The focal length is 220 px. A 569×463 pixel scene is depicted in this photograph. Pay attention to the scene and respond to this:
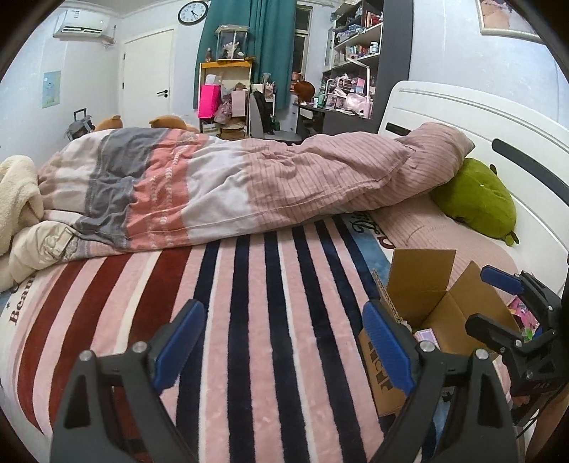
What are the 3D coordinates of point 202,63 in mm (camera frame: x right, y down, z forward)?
(-933, -2045, 1769)

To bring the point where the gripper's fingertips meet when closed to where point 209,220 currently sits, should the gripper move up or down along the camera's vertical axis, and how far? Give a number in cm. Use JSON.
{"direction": "up", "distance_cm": 8.1}

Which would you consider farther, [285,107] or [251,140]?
[285,107]

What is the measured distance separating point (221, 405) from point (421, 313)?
13.54 inches

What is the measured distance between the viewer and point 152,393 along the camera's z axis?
0.147 feet

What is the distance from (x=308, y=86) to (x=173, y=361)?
2.439 meters

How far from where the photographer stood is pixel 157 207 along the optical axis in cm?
44.0

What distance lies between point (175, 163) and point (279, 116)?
238.3 cm

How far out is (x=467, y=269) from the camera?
0.243m

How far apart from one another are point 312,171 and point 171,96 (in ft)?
9.312

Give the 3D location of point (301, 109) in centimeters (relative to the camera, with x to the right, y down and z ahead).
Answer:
(18.3, -130.0, 187.5)

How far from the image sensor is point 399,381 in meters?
0.063

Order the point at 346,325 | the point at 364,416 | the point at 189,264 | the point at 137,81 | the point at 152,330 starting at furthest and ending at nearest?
the point at 137,81, the point at 189,264, the point at 346,325, the point at 152,330, the point at 364,416

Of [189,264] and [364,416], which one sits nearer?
[364,416]

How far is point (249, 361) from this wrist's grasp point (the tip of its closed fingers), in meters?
0.216

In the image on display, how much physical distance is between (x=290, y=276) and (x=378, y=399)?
0.287m

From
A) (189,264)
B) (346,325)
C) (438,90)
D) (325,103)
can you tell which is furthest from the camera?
(325,103)

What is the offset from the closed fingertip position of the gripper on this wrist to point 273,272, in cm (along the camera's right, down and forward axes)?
(-2.0, 3.0, 31.0)

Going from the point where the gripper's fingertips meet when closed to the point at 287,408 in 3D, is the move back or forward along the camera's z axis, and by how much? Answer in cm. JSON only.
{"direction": "forward", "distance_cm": 9.9}

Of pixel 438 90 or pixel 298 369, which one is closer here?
pixel 298 369

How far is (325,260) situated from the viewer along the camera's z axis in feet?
1.597

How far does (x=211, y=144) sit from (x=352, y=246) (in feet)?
1.781

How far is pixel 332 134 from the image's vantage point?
50.95 inches

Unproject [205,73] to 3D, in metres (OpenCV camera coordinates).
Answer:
(-0.934, -1.992, 1.912)

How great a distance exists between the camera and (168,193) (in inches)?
17.55

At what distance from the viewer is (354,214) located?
663mm

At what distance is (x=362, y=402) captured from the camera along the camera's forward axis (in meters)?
0.234
